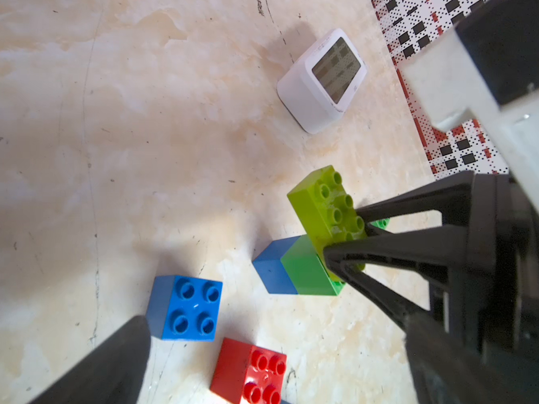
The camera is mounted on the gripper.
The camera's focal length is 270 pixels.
is the blue square brick at 185,308 on the gripper's right side
nope

The gripper must shift which way to line up with the green brick at 306,274, left or right? Answer in a sentence.
That's right.

In the wrist camera image, what side-to-side and up-down translation aligns the tool tip with the red square brick at 248,372? Answer in a sentence.
The offset is 18 millimeters to the left and 92 millimeters down.

What's the straight-line gap from fingertip to the lime brick at 324,206? Tell me briefly.
Around 81 millimeters to the lime brick at 324,206.

How far past the fingertips, in the pointing direction, is the green brick at 306,274? Tell me briefly.
83 millimeters forward.

Estimate depth: the blue square brick at 185,308. Tell me briefly.
About 155 millimeters.

